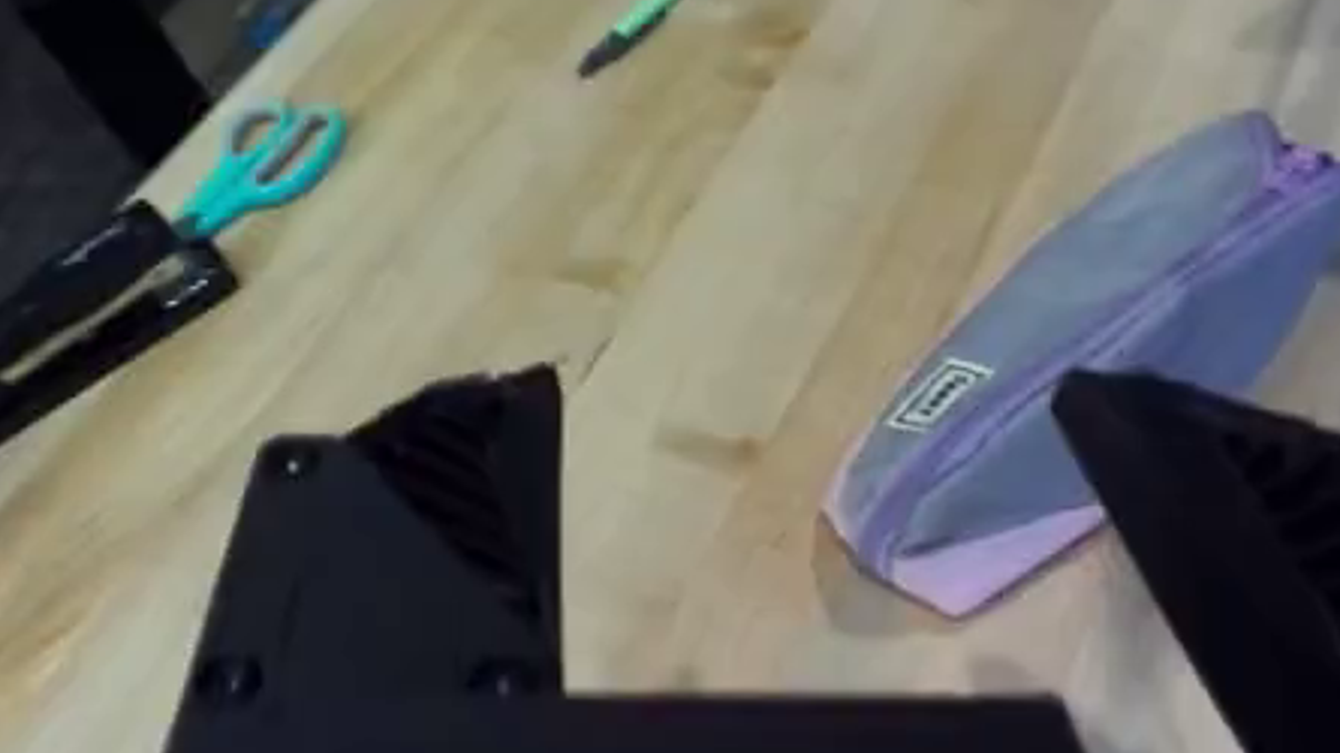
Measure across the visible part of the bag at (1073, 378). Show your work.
Actual span ≈ 21.6 cm
Endpoints: (872, 567), (1315, 151)
Span in the image = √((1315 − 872)² + (567 − 151)²) = 608 px
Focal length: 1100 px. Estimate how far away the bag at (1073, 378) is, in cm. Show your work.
Depth = focal length × actual span ÷ span in the image = 1100 × 21.6 ÷ 608 = 39.1 cm
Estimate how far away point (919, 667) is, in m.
0.403
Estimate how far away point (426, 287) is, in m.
0.560
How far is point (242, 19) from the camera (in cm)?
197.2
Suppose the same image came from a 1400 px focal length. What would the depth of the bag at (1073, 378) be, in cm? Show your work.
Depth = focal length × actual span ÷ span in the image = 1400 × 21.6 ÷ 608 = 49.7 cm
